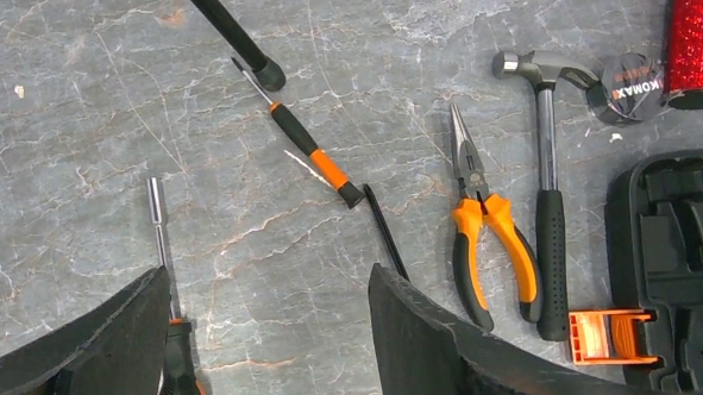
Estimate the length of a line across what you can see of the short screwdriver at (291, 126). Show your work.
Actual size ≈ 14.3 cm
Opposite edges: (231, 57), (358, 202)
Size in pixels = √((358 - 231)² + (202 - 57)²) = 193 px
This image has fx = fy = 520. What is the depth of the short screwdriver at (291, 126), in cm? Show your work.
Depth = focal length × actual size / size in pixels = 520 × 14.3 / 193 = 38.5 cm
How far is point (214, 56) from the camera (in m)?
0.39
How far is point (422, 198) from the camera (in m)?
0.38
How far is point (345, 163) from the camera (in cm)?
37.9
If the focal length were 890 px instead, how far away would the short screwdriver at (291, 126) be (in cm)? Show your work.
Depth = focal length × actual size / size in pixels = 890 × 14.3 / 193 = 65.9 cm
